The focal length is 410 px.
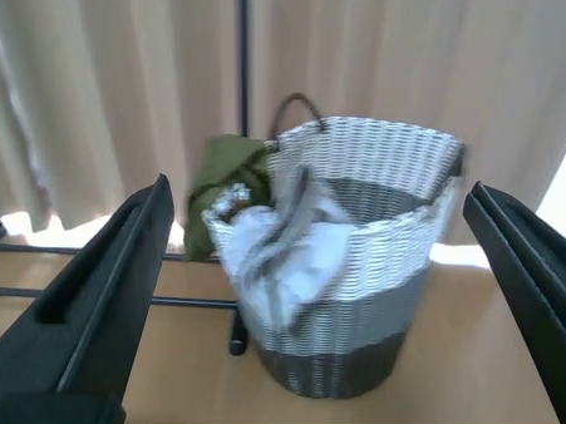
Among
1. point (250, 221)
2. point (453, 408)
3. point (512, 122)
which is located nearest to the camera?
point (250, 221)

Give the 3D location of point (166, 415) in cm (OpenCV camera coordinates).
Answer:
(-21.0, 36.8, 73.0)

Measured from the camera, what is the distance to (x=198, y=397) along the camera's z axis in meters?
0.758

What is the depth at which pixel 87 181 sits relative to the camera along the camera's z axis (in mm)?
1048

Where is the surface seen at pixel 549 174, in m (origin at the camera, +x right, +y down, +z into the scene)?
(0.669, -0.093, 0.999)

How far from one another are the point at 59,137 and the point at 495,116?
1059mm

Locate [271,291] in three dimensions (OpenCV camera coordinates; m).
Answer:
(-0.014, 0.102, 0.517)

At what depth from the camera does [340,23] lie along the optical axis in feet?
2.796

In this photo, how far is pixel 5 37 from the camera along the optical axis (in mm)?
840

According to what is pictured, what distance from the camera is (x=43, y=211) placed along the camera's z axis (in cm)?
109.7

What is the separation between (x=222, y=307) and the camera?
0.913 m

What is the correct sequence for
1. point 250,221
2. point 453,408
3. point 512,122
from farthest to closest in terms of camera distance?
point 512,122 > point 453,408 > point 250,221

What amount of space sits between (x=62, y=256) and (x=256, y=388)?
2.032ft

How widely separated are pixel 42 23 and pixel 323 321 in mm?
802

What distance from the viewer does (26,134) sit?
974 millimetres

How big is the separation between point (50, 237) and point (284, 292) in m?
0.844

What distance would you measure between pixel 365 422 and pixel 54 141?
3.044ft

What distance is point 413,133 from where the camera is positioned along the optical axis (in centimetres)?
83.1

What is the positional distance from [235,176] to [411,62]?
542mm

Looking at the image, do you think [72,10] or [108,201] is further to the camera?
[108,201]

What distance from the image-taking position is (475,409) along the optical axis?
744 millimetres

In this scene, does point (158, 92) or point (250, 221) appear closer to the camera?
point (250, 221)

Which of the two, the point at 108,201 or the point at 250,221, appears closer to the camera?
the point at 250,221
